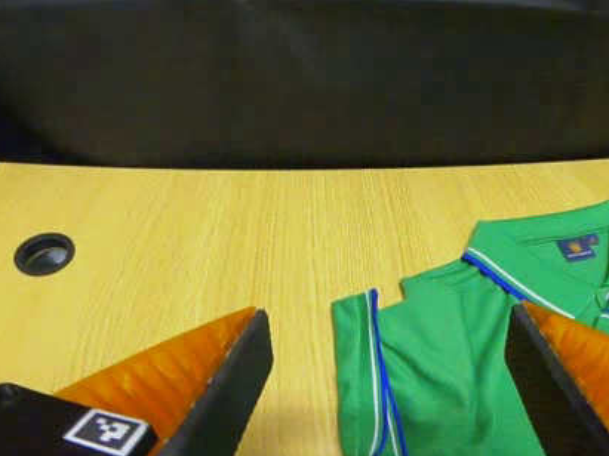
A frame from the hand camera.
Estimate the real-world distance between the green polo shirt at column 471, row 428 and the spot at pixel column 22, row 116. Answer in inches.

18.6in.

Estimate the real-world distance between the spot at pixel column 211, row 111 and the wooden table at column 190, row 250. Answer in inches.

5.5in.

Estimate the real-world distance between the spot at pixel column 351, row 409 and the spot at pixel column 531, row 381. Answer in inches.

5.4in.

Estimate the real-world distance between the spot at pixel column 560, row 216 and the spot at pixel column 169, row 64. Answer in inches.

14.1in.

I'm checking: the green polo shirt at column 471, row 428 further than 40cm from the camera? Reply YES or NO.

NO.

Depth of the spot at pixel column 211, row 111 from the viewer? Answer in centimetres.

39.9cm.

